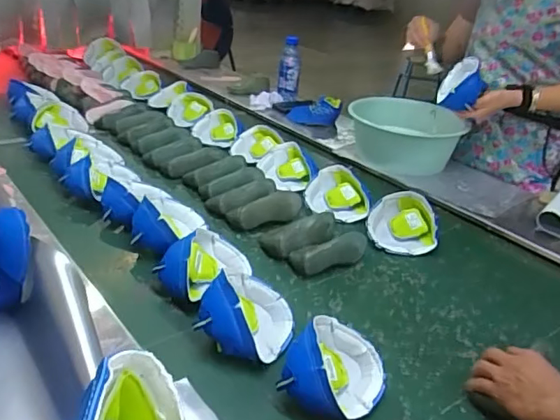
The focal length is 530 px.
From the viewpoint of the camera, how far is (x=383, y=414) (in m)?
0.677

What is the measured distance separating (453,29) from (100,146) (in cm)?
101.4

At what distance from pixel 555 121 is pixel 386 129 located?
0.448 meters

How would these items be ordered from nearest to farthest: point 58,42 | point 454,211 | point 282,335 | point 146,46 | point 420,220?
point 282,335
point 420,220
point 454,211
point 58,42
point 146,46

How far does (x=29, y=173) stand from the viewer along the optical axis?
1.202 meters

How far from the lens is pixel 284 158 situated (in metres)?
1.333

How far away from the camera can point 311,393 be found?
0.644m

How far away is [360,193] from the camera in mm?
1174

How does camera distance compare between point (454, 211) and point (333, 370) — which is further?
point (454, 211)

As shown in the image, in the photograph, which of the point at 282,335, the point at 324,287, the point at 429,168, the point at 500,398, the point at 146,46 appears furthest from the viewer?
the point at 146,46

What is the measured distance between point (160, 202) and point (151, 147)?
1.201 feet

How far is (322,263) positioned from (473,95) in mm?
651

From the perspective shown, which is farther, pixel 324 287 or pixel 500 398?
pixel 324 287

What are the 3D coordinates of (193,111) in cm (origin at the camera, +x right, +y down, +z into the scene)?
(-26.5, -30.1, 162.6)

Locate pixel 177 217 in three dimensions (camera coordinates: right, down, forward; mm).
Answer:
(-201, 14, 1034)

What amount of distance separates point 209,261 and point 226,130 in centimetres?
67.6

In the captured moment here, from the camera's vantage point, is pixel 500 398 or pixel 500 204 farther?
pixel 500 204

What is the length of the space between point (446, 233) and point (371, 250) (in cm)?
20.7

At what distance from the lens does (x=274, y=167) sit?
131.5 centimetres

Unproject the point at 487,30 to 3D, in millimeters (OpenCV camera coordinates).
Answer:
(539, -466, 1374)

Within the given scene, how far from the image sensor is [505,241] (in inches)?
45.49

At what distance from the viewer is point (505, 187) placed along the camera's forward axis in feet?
4.373

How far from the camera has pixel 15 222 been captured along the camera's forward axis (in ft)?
2.284
